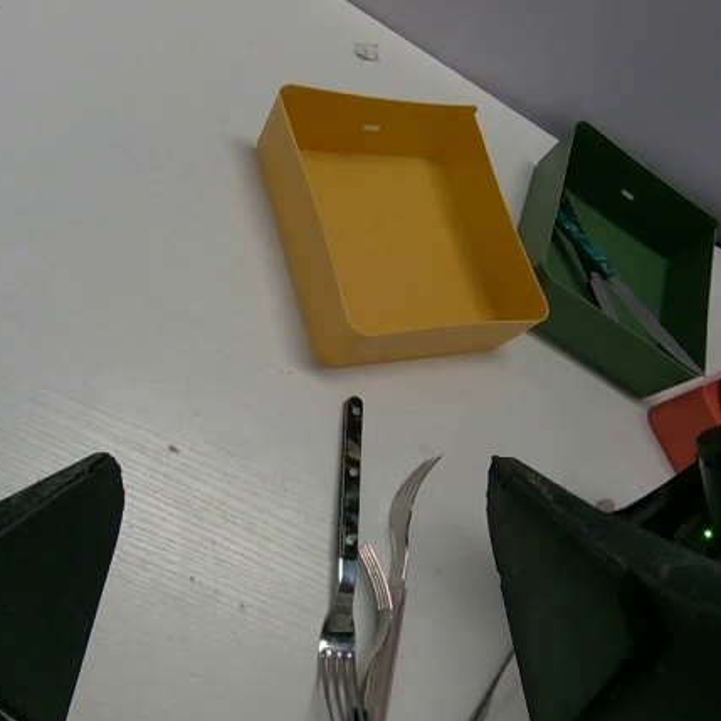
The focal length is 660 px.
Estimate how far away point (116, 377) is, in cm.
41.5
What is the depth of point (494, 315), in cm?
56.0
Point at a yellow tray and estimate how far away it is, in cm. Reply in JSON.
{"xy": [410, 268], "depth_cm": 54.5}
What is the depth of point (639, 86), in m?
0.655
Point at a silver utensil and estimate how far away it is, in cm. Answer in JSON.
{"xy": [340, 683], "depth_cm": 40.1}
